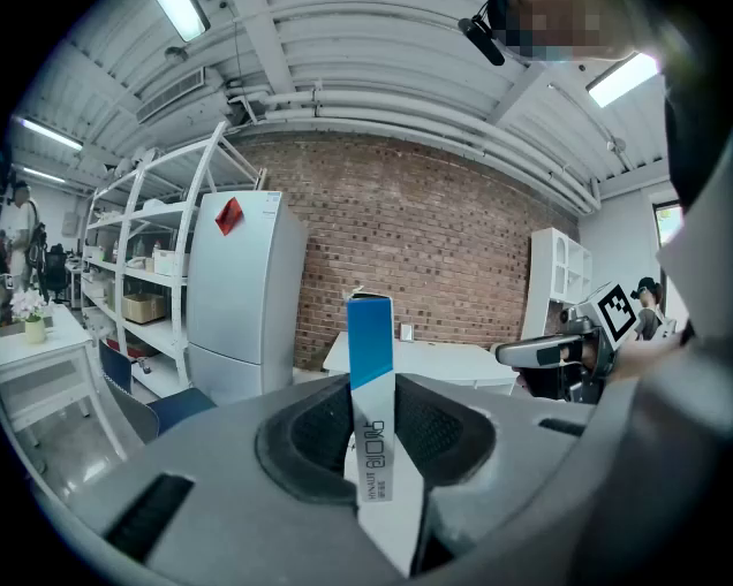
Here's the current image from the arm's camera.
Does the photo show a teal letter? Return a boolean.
False

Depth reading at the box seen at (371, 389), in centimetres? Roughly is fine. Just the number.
9

